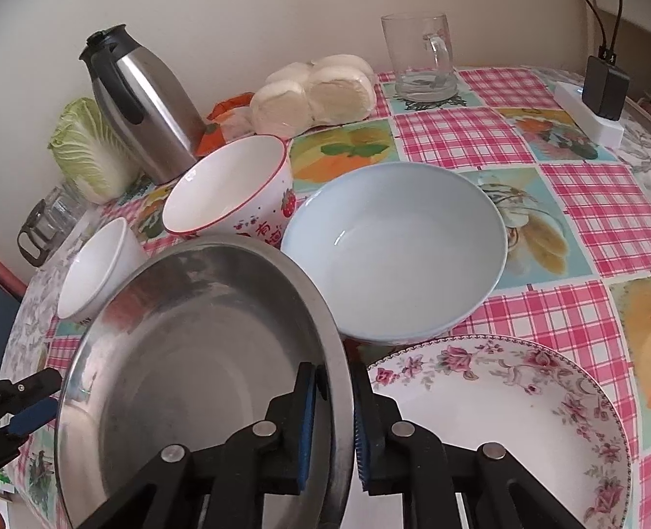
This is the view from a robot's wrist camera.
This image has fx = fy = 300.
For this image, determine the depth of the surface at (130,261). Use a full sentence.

The surface at (130,261) is at a depth of 8.9 in.

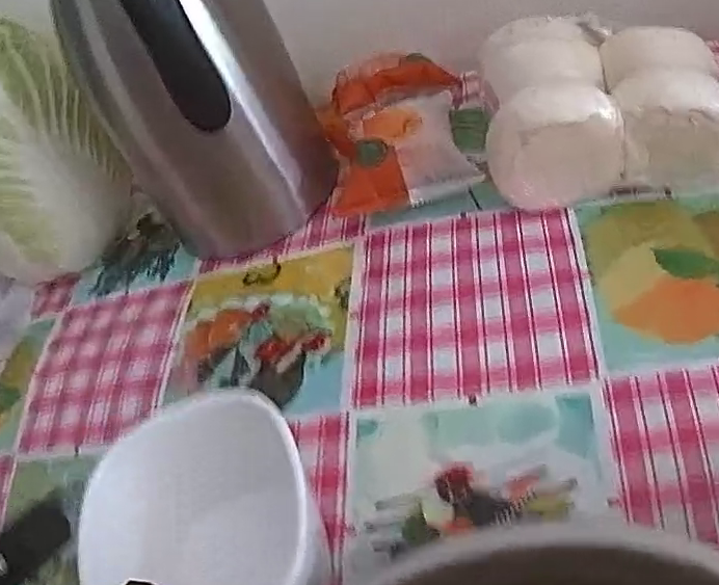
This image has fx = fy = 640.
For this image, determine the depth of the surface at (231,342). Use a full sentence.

The surface at (231,342) is at a depth of 14.8 in.

